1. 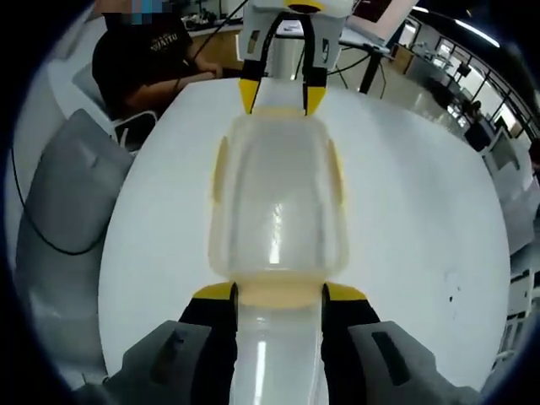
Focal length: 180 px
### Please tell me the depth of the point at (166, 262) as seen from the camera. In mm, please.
183 mm

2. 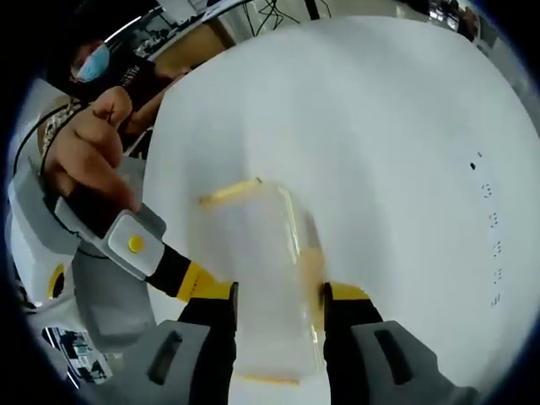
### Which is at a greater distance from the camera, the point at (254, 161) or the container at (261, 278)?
the point at (254, 161)

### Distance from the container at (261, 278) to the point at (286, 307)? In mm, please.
44 mm

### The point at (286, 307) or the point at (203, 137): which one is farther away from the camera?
the point at (203, 137)

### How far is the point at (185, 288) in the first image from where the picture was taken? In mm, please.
173 mm

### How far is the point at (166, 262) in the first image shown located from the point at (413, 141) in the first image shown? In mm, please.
523 mm

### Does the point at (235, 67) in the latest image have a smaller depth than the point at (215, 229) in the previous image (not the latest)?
nope

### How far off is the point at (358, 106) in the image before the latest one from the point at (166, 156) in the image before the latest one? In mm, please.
408 mm

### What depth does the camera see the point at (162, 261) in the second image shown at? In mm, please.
77 mm

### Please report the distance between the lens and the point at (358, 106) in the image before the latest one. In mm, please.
335 mm

